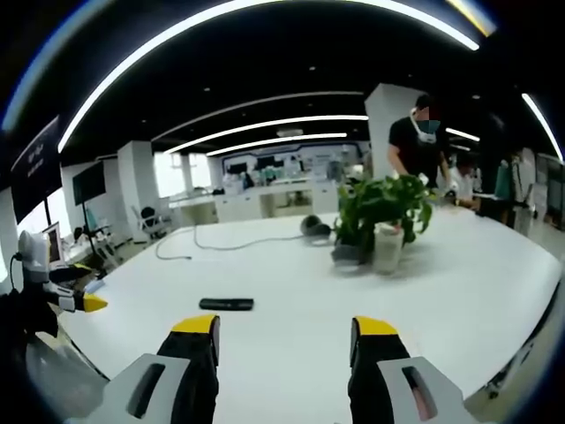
Query: Is the plant at pixel (382, 205) nearer than 0.77 feet to the camera or not?
A: Yes
B: No
Result: B
Query: From this vantage point, how far off is the spot at (154, 177)?
A: 25 feet
B: 11 feet
Result: B
Query: For the spot at (207, 155) and the pale pot at pixel (387, 247), which is farther from the camera?
A: the pale pot at pixel (387, 247)
B: the spot at (207, 155)
Result: B
Query: Judging from the image, how far is the spot at (308, 159) from the pale pot at pixel (387, 247)?
A: 7 feet
B: 14 feet
C: 53 feet
D: 28 feet
Result: B
Query: How far is the spot at (194, 142) from me, looking through this camera?
A: 14 feet
B: 7 feet
Result: A
